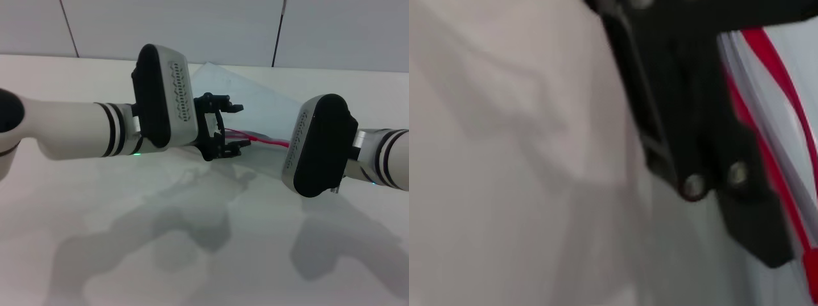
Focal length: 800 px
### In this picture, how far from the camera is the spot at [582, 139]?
0.261 m

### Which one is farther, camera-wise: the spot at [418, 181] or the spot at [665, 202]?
the spot at [665, 202]

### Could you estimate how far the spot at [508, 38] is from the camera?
0.263 m

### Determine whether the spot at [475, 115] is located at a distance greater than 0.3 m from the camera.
no

